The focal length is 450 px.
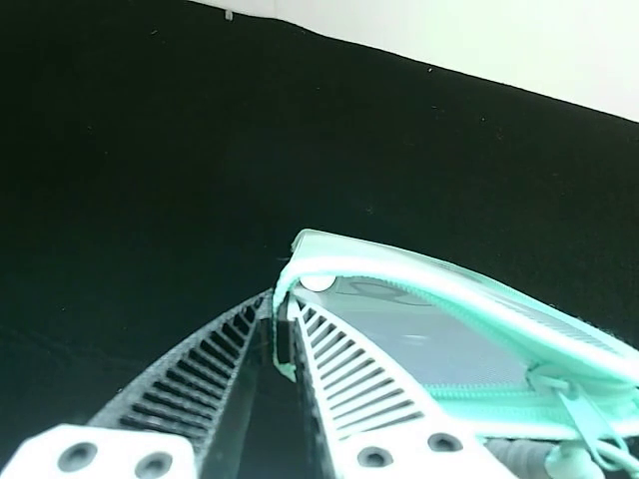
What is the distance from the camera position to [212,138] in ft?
1.024

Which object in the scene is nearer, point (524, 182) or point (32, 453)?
point (32, 453)

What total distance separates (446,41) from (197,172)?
21.1 cm

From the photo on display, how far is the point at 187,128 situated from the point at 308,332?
0.234m

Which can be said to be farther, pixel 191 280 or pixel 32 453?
pixel 191 280

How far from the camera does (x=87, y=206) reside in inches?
11.49

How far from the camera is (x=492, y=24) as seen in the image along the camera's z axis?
0.340 m

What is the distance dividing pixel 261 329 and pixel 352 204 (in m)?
0.194

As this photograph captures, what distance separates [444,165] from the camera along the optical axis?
32.9 cm

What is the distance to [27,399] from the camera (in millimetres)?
261

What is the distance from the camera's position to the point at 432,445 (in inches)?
3.18

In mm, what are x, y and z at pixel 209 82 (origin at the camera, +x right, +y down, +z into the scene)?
(-78, -112, 321)

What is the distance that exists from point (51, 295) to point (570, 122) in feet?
1.268

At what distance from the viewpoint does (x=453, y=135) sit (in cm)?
33.5

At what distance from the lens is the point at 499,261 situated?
0.316m

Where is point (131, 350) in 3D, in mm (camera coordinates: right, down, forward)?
(-114, 67, 274)

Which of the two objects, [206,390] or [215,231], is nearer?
[206,390]

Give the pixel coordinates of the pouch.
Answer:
(450,339)
